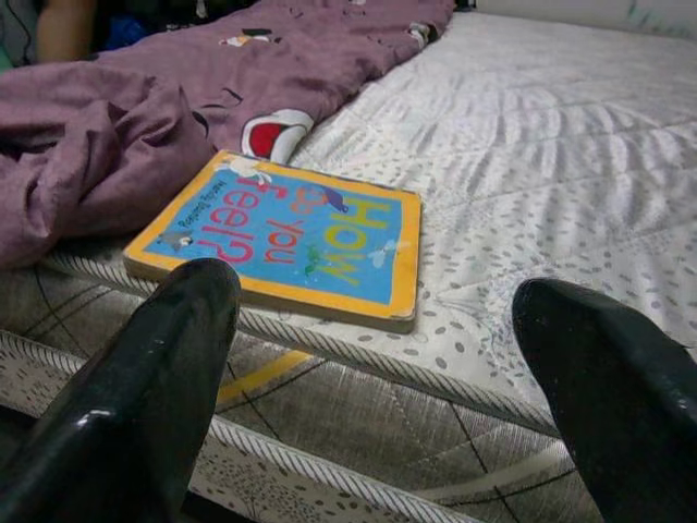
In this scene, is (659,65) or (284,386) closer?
(284,386)

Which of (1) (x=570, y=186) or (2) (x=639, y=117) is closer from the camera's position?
(1) (x=570, y=186)

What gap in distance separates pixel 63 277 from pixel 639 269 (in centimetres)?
40.5

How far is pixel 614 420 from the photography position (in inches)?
2.61

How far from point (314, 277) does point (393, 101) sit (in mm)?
387

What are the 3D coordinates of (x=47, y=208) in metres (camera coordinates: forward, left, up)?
(0.261, 0.181, 0.031)

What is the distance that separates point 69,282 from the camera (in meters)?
0.288

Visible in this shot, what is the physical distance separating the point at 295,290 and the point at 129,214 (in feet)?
0.434

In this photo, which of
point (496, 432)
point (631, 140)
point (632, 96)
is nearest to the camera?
point (496, 432)

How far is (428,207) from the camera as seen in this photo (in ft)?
1.261

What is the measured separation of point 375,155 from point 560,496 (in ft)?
1.119

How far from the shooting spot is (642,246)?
35.0 centimetres

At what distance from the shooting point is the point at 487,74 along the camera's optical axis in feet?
2.404

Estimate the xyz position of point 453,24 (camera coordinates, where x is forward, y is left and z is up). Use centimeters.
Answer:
(107.2, -24.7, 57.7)

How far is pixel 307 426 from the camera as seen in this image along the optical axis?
10.10 inches

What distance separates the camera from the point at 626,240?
1.169ft

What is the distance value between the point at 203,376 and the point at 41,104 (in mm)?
400

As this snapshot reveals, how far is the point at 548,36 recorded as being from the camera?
102.5cm

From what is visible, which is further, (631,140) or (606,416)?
(631,140)

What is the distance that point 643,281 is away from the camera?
0.314 meters

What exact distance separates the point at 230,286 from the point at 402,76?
671mm

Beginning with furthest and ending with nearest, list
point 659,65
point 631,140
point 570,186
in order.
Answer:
point 659,65 > point 631,140 > point 570,186

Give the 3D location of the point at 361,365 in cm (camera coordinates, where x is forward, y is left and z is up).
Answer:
(24.7, -0.5, -5.8)
